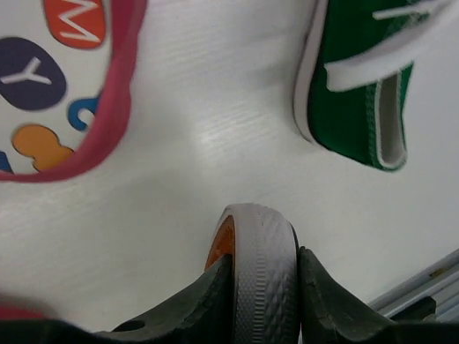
False or true: from the camera, it is false that the flip-flop located at (65, 65) is left of the soft green sneaker located at (365, 43)?
Answer: False
After a 180-degree roll of the camera about its lens axis, is the soft green sneaker located at (365, 43) pictured to the left or right of the flip-flop located at (65, 65)?
Answer: Left
